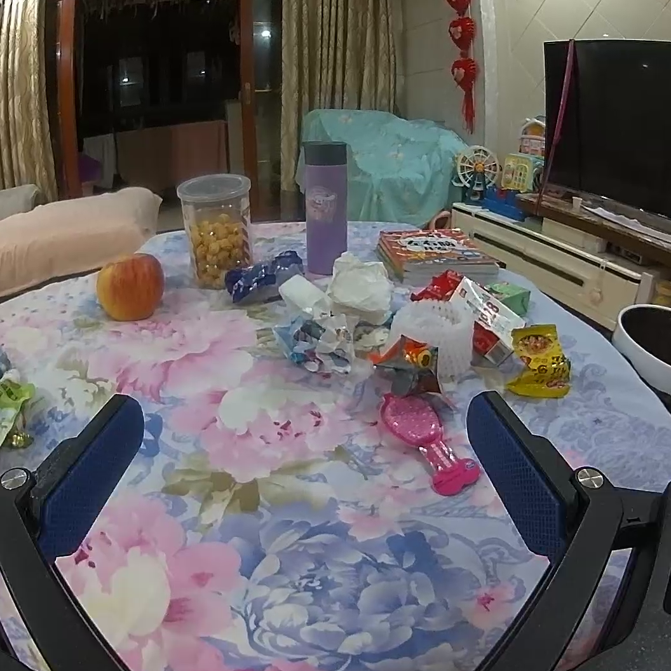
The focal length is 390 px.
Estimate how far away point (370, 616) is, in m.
0.145
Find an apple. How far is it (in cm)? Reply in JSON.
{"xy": [129, 286], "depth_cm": 43.4}
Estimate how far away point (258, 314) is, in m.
0.472
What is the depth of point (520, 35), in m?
1.594
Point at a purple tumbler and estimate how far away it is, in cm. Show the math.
Position in the image: (323, 157)
Opposite edges: (305, 208), (346, 208)
Size in the image = 346 - 305 = 41 px
Physical size ≈ 5.8 cm
Distance from the camera = focal length · physical size / size in the image = 390 · 5.8 / 41 = 55.2 cm
